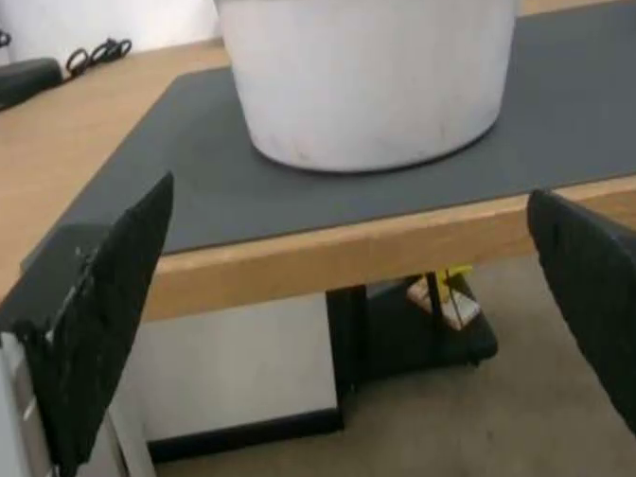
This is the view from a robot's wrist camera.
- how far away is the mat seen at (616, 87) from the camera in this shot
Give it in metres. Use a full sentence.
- The range from the camera to the mat seen at (616, 87) is 0.360 m.
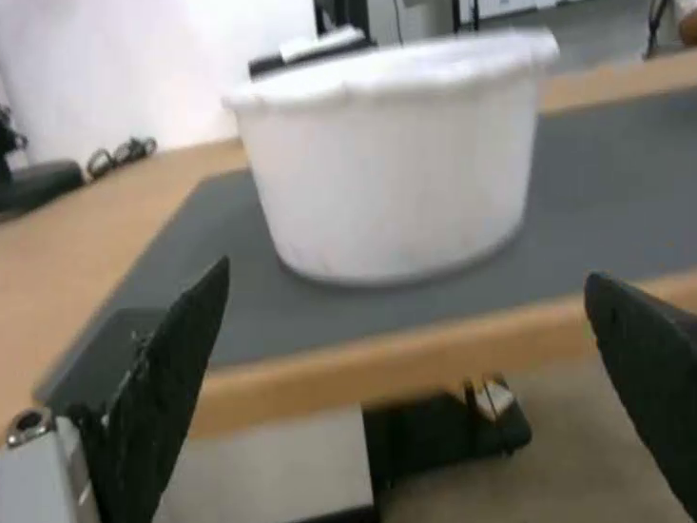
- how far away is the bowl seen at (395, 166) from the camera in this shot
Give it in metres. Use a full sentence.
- The range from the camera to the bowl seen at (395, 166) is 0.261 m.
